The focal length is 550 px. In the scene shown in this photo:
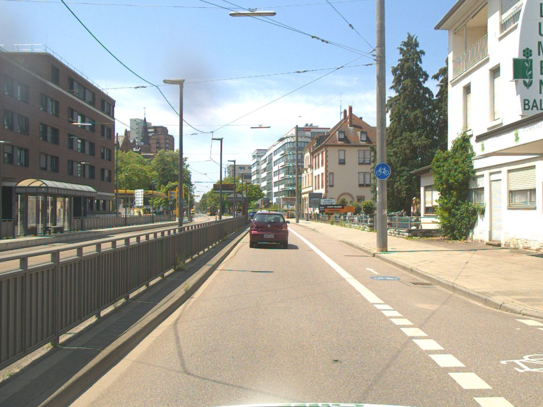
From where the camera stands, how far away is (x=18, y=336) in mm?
4777

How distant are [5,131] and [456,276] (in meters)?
46.2

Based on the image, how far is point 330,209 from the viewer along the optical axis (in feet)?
238

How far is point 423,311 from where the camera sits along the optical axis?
862cm

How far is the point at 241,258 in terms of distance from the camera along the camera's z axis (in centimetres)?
1806

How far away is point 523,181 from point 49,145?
5121 cm

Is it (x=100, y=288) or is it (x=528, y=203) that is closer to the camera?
(x=100, y=288)

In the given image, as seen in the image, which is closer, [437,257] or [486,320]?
[486,320]

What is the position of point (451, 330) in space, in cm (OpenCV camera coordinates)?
(233, 157, 701)

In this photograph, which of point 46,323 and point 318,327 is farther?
point 318,327

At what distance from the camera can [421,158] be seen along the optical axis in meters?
45.4

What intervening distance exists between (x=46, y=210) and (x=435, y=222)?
22.7 metres

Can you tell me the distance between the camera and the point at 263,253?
67.5 feet

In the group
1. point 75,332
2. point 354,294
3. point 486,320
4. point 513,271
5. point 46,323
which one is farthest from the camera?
point 513,271

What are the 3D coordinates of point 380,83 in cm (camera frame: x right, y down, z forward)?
(406, -424, 2022)

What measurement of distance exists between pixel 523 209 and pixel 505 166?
83.5 inches

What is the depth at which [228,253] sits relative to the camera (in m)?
19.0

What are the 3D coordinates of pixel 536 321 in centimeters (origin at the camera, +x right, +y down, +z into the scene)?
(376, 160, 765)

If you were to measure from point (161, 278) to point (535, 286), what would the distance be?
751 centimetres

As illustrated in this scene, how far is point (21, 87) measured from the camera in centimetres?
5259

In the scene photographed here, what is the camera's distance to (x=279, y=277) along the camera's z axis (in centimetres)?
1305

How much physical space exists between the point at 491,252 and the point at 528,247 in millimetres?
1231

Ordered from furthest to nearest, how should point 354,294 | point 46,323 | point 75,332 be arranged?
1. point 354,294
2. point 75,332
3. point 46,323
